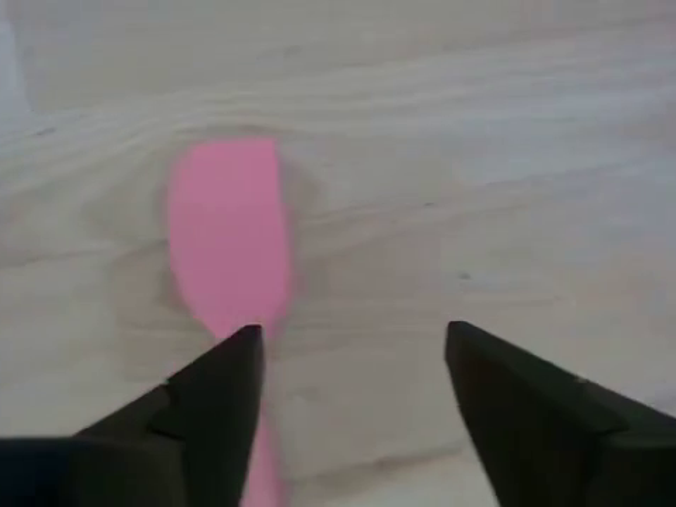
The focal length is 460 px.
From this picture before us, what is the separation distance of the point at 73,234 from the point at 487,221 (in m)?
0.144

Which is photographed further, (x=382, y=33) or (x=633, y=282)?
(x=633, y=282)

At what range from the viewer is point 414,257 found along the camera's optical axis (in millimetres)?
166

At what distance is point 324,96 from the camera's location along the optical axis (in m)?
0.154

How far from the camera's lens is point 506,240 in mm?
172

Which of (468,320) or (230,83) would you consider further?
(468,320)

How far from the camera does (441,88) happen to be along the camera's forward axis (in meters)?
0.161

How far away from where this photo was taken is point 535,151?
170 millimetres

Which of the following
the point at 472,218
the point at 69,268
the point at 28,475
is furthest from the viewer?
the point at 472,218

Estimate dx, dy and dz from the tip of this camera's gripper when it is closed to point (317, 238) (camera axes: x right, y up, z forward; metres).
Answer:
(-0.010, 0.025, 0.050)

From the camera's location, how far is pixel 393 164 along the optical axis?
161 millimetres

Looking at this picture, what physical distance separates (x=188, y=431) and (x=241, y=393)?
2.3 cm

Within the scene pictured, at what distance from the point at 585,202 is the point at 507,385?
4.79 inches

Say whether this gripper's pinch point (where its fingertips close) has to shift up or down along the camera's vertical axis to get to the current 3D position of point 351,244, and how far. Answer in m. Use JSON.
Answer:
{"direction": "up", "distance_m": 0.023}

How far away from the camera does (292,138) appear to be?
0.504 ft

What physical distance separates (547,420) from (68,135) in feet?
0.497

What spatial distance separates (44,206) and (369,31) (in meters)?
0.122

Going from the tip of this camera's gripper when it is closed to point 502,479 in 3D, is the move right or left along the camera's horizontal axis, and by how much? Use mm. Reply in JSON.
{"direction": "right", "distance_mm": 27}

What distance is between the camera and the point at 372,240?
16.3 centimetres

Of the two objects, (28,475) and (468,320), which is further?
(468,320)

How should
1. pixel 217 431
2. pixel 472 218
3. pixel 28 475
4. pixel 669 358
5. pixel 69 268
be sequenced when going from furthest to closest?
pixel 669 358 → pixel 472 218 → pixel 69 268 → pixel 217 431 → pixel 28 475

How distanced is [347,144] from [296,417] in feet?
0.326

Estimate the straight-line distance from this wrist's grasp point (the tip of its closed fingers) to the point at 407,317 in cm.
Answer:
6.3

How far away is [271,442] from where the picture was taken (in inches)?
6.49

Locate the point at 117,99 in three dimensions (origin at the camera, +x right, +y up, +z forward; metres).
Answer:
(-0.071, 0.050, 0.142)

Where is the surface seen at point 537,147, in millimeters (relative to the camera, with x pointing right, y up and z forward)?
(72, 39, 170)

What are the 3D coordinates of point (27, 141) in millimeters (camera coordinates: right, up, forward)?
(-99, 36, 139)
